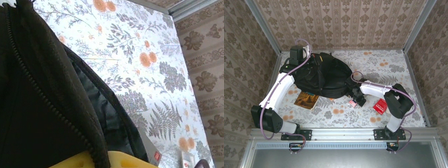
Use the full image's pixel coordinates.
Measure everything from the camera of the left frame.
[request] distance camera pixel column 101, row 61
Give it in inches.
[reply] 21.5 in
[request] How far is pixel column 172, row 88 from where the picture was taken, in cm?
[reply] 71.5 cm
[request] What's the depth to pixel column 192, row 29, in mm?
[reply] 867 mm
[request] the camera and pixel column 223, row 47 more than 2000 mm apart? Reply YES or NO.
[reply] NO
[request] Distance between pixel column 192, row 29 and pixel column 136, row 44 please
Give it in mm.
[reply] 309 mm
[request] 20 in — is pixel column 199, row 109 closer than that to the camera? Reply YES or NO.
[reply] NO
